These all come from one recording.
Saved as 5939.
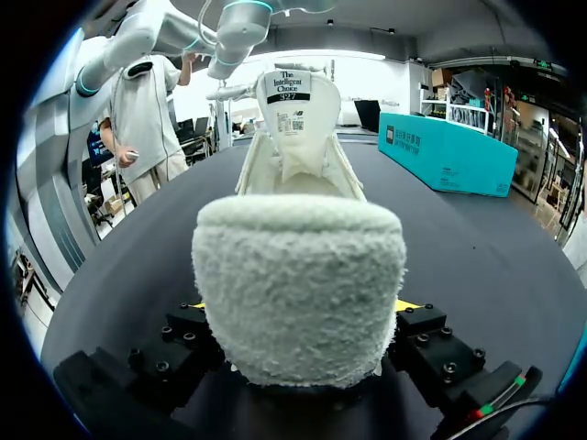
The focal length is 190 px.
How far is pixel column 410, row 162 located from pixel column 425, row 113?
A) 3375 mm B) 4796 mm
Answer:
B
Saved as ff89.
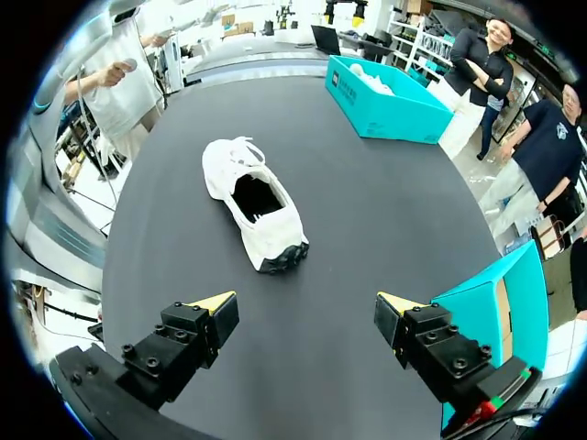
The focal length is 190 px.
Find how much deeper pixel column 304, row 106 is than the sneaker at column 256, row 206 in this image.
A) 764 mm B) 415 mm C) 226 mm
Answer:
C
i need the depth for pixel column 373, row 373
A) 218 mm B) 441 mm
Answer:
A
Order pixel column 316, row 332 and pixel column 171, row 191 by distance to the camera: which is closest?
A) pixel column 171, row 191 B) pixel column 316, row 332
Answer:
B
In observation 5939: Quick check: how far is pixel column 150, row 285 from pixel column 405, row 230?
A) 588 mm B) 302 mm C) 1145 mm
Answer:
B
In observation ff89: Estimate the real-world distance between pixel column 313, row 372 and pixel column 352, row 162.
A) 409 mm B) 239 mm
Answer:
A
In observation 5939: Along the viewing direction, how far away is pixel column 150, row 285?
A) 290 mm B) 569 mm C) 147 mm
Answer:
C
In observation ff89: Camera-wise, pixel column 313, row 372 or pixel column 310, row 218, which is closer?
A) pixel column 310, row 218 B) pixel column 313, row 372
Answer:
B
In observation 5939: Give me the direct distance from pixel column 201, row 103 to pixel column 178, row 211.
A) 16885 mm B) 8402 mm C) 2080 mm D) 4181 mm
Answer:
D
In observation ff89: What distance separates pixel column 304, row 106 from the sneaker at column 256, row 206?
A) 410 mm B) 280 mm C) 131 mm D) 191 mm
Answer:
A
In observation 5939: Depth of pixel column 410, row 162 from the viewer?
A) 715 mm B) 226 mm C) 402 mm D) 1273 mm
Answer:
C
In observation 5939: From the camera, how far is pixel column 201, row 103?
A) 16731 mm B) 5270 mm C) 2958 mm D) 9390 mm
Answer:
C
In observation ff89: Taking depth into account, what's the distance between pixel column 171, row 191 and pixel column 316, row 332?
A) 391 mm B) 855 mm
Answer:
A
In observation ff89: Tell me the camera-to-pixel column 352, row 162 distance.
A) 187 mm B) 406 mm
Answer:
B
